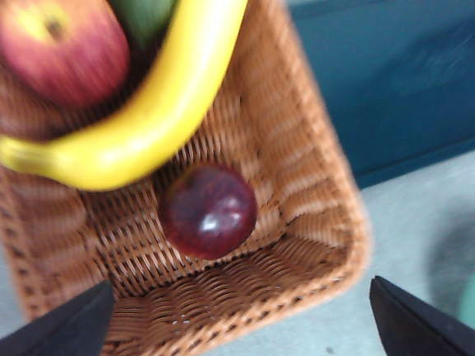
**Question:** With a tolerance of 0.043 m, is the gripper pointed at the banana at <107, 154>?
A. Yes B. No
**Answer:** B.

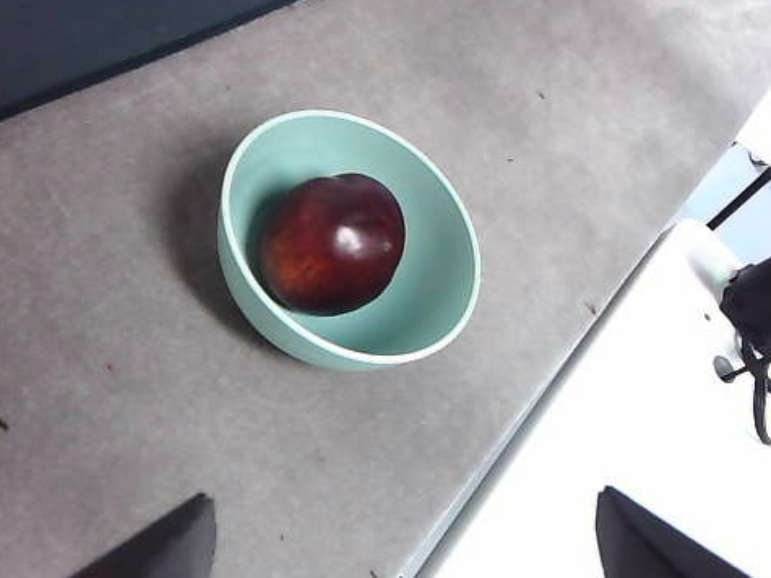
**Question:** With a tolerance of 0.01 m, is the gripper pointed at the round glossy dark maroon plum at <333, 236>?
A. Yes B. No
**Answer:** B.

